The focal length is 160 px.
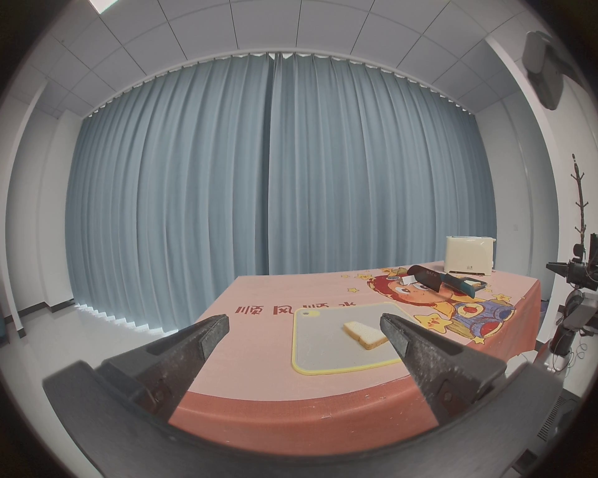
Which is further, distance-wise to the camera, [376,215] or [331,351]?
[376,215]

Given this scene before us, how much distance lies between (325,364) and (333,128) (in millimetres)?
1535

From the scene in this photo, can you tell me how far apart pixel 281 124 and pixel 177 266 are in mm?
1446

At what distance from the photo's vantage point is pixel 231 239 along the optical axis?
3.732 feet

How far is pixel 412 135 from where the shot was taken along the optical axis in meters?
1.266

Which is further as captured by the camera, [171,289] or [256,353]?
[171,289]

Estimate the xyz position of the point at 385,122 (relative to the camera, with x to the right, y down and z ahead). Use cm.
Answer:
(82.3, -112.9, 123.4)

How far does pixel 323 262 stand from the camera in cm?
123.0

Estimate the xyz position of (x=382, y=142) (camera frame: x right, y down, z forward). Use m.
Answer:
(0.750, -0.883, 1.241)

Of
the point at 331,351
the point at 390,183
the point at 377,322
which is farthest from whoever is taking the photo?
the point at 390,183

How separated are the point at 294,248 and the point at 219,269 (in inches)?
23.76

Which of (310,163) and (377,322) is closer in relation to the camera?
(377,322)

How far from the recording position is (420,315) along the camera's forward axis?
0.973ft

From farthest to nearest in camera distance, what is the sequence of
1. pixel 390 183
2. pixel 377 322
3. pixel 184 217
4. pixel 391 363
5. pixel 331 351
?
pixel 390 183, pixel 184 217, pixel 377 322, pixel 331 351, pixel 391 363

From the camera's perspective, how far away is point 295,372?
189 mm

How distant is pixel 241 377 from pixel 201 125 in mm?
1656

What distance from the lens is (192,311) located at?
1.175 meters

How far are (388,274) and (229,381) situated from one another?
66.9 cm

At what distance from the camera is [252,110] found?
43.61 inches

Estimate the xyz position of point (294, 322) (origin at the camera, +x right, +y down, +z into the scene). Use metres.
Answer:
(-0.010, 0.176, 0.323)

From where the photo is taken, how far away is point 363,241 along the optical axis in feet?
4.129

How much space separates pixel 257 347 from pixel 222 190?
1166 mm

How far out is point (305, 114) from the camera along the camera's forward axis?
1174 millimetres
